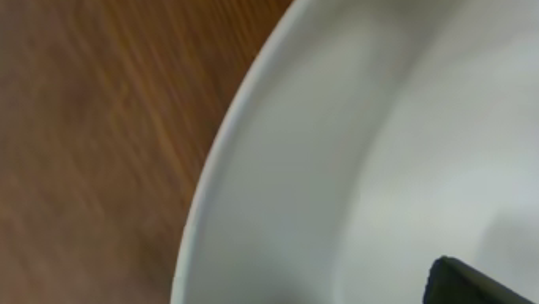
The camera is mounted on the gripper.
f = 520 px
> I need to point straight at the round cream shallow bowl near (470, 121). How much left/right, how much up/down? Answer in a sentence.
The lateral and vertical move bringing the gripper in line with the round cream shallow bowl is 7.0 centimeters to the right and 0.9 centimeters up.
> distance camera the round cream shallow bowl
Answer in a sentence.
The camera depth at the round cream shallow bowl is 13.5 centimeters.
